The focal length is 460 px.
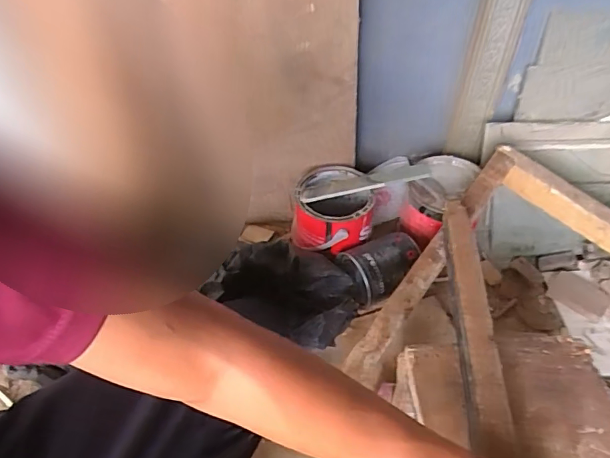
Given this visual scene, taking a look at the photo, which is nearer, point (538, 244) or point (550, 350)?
point (550, 350)

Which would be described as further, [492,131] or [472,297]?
[492,131]

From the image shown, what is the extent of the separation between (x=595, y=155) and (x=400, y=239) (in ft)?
1.403

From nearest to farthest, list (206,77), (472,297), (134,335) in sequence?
(134,335) < (472,297) < (206,77)

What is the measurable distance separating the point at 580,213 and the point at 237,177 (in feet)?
2.143

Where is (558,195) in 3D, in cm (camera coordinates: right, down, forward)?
(43.7, -5.8, 78.9)

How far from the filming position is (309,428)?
0.327m

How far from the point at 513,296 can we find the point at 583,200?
21.2 centimetres

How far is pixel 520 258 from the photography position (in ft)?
3.014

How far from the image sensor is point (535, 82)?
2.885ft

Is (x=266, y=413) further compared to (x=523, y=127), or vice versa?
(x=523, y=127)

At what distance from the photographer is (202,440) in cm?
47.9

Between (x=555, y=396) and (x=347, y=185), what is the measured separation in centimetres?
47.3

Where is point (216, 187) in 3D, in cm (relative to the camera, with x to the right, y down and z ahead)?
(-19.3, -9.0, 100.2)

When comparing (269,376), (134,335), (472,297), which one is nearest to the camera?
(134,335)

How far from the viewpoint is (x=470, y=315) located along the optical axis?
1.741 ft

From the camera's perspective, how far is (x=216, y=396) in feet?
1.002

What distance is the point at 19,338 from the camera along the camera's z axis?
231mm

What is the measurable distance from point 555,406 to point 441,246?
10.80 inches

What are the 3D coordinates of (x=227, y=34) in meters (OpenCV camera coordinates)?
(-0.134, -0.338, 0.797)

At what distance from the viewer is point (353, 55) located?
770 mm

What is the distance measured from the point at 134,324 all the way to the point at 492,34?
0.804m

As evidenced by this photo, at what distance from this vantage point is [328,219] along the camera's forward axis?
2.665 ft
